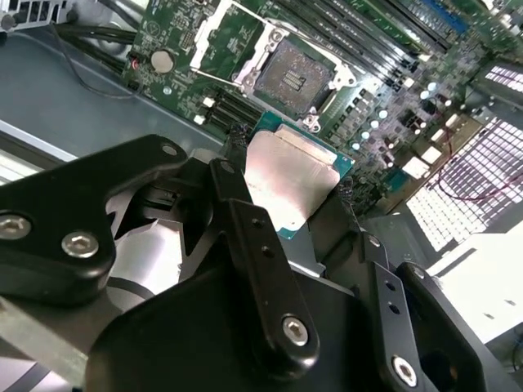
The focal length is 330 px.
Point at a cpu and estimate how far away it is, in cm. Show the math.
Pixel: (291, 175)
Edges: (249, 144), (322, 203)
Apparent span = sqrt((322 - 249)^2 + (203 - 144)^2) = 94 px
Physical span: about 4.3 cm
Distance from the camera = focal length * physical span / apparent span = 330 * 4.3 / 94 = 15.1 cm
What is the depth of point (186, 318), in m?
0.06
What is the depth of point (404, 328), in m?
0.08
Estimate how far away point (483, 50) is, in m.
0.29
